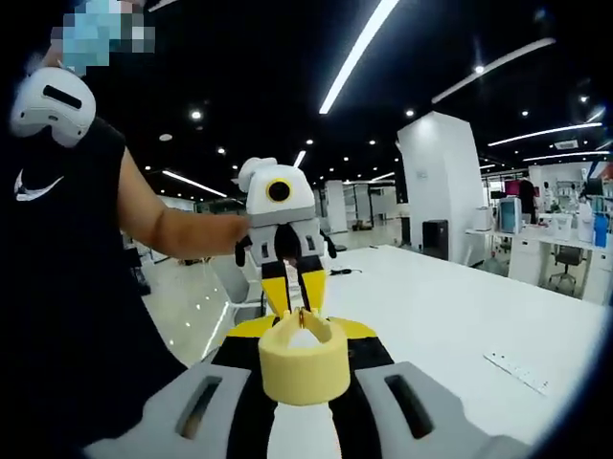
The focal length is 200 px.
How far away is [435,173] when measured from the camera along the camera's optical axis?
8.248 ft

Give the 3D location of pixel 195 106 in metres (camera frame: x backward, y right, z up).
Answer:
(-2.253, -1.581, 1.823)

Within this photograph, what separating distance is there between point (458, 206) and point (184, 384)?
3.231 metres

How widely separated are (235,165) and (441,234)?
4.800 m

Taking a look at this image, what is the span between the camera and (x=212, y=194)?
17.154ft

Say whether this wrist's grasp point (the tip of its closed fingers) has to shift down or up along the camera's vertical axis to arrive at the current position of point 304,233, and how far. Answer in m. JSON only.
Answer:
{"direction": "up", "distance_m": 0.052}

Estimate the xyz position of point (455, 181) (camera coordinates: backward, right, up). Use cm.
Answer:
(-228.2, 221.5, 72.1)

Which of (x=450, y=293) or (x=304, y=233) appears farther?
(x=450, y=293)

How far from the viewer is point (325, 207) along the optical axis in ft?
17.072

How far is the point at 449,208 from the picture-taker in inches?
91.64

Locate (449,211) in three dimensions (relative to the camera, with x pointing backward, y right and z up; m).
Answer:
(-2.331, 2.079, 0.267)

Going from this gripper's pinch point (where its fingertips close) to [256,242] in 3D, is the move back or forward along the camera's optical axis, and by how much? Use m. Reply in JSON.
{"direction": "forward", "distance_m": 0.082}

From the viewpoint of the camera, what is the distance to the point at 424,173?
2747 mm

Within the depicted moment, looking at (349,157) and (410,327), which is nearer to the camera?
(410,327)

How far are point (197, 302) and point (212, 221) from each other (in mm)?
3330

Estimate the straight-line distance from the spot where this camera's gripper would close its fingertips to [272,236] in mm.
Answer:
109

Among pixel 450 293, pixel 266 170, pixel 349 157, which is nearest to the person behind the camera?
pixel 266 170

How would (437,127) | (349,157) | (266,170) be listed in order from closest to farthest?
(266,170)
(437,127)
(349,157)

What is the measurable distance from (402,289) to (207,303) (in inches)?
119.63

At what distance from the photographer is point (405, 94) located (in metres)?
2.190

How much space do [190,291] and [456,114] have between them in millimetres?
5929

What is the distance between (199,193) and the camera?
5.158 meters

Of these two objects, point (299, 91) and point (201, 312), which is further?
point (201, 312)

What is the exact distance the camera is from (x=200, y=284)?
3830mm

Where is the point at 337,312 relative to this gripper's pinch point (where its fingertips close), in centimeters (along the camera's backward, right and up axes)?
(-65.7, 13.0, -28.5)

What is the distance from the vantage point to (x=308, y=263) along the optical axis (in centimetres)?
18.2

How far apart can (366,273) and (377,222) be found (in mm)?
4184
